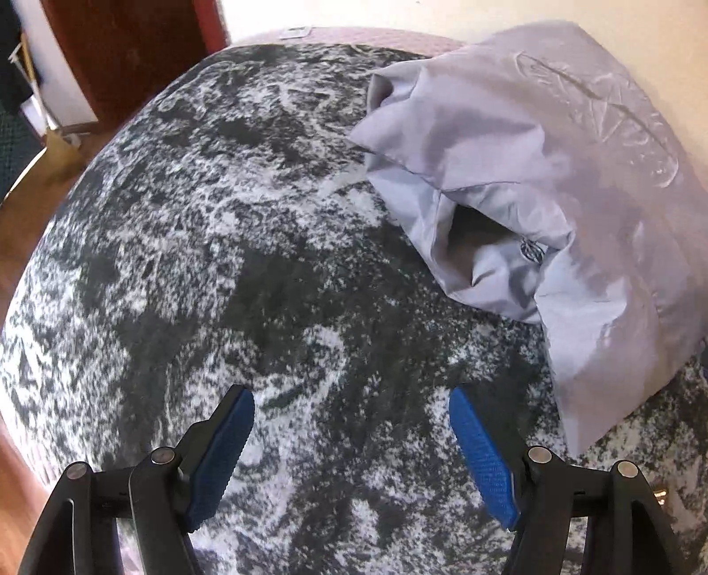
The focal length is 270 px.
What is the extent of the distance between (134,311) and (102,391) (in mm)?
71

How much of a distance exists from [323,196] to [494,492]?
0.225 meters

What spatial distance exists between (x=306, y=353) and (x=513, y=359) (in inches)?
5.36

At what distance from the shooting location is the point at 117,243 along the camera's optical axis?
0.223 m

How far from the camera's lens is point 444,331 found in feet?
0.624

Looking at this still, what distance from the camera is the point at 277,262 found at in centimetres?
21.1

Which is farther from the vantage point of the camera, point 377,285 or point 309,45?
point 309,45

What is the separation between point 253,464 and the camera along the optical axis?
15.8 cm

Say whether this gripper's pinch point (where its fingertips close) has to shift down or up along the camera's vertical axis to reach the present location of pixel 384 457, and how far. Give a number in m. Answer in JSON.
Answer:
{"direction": "down", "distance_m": 0.059}

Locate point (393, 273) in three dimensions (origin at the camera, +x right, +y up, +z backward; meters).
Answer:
(0.027, 0.017, -0.207)

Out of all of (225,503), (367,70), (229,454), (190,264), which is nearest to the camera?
(229,454)

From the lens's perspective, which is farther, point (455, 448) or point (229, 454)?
point (455, 448)

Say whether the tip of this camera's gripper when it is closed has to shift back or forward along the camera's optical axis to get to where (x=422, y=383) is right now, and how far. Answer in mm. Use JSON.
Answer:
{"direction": "forward", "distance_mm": 47}

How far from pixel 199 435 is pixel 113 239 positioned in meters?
0.262

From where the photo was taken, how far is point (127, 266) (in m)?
0.213

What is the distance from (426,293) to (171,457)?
17.5 centimetres

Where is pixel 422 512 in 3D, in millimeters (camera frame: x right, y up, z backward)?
(41, -128, -144)

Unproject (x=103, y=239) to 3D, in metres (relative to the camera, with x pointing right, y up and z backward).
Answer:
(-0.252, 0.059, -0.225)

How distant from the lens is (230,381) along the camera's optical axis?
0.584ft

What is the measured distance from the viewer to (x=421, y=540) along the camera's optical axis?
5.37 inches

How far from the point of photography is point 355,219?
224 millimetres

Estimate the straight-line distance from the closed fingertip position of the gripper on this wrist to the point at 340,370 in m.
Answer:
0.053

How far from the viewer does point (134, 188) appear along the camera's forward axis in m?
0.251

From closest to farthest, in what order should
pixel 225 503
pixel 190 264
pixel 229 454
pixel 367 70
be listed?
pixel 229 454 < pixel 225 503 < pixel 190 264 < pixel 367 70

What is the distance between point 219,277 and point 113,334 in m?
0.108

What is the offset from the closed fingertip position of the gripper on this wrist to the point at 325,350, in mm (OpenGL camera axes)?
(-18, 2, -57)

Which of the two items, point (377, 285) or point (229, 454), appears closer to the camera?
point (229, 454)
